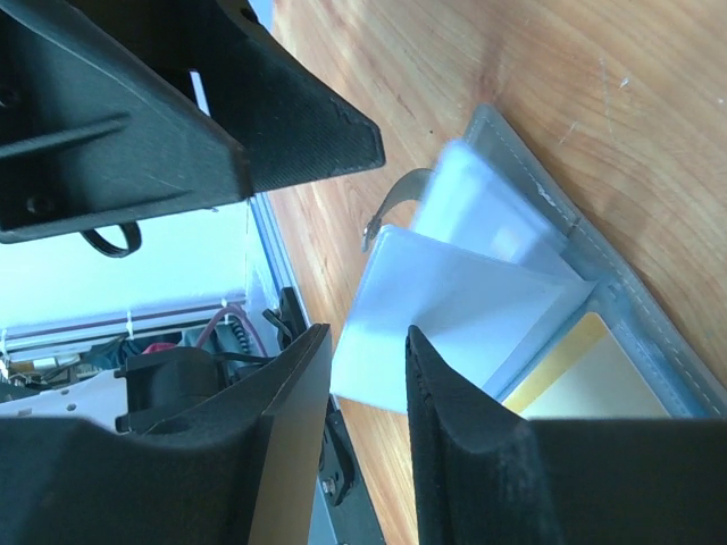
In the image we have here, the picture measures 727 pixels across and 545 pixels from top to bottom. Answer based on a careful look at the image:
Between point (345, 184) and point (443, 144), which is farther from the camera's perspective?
point (345, 184)

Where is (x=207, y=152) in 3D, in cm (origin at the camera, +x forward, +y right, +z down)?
(10.8, -3.4, -2.6)

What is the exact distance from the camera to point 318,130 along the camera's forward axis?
15.8 cm

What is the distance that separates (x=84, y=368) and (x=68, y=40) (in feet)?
2.40

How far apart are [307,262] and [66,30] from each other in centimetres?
31.8

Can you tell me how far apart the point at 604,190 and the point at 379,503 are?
27.8 cm

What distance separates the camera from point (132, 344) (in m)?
0.74

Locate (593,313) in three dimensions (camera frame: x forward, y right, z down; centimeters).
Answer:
(13.8, 6.7, 1.2)

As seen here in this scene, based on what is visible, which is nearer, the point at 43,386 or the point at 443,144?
the point at 443,144

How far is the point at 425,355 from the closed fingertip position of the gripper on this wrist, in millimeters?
40

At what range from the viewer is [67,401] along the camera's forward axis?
14.51 inches

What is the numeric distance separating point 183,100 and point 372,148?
0.187 feet

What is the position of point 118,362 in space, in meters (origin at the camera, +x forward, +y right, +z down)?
(0.743, -0.365, 0.135)

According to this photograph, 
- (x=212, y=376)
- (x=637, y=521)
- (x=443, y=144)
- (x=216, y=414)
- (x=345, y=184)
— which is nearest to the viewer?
(x=637, y=521)

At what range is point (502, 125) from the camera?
0.519 ft

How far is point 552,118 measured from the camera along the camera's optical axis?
14.4 cm

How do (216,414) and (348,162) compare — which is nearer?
(216,414)

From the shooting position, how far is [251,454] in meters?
0.07

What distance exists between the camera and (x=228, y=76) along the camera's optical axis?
0.17m

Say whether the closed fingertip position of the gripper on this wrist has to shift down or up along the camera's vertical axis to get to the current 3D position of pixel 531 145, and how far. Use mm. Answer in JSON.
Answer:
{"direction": "up", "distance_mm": 59}

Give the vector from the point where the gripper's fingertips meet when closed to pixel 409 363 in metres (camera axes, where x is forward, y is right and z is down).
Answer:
(-0.033, 0.011, 0.003)

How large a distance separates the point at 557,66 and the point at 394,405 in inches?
4.70

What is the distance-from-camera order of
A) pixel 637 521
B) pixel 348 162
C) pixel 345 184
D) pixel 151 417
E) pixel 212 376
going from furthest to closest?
pixel 212 376 > pixel 151 417 > pixel 345 184 > pixel 348 162 > pixel 637 521

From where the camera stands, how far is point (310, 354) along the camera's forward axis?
0.11 metres

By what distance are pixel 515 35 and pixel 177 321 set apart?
0.69m

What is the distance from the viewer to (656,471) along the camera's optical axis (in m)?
0.03

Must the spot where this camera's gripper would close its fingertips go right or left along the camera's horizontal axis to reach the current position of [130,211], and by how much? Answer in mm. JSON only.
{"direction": "left", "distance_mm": 59}
